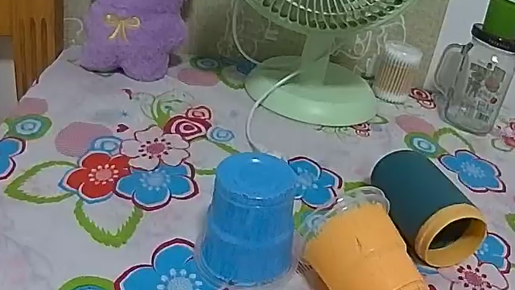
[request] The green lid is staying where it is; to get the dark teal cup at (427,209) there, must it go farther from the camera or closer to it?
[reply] farther
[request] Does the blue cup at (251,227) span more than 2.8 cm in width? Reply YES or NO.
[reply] YES
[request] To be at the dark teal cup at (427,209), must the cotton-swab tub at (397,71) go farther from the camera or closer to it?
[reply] closer
